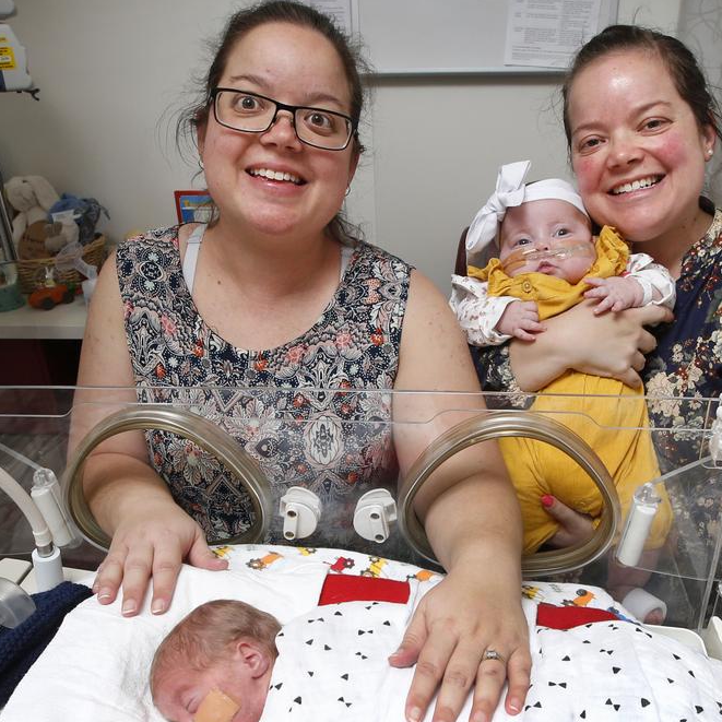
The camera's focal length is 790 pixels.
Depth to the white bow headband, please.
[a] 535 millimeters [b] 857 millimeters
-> [b] 857 millimeters
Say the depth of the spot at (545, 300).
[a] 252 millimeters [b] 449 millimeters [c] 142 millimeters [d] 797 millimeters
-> [d] 797 millimeters
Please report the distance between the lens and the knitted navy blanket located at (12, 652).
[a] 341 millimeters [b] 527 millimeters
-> [b] 527 millimeters
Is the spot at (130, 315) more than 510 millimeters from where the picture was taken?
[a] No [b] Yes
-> [b] Yes
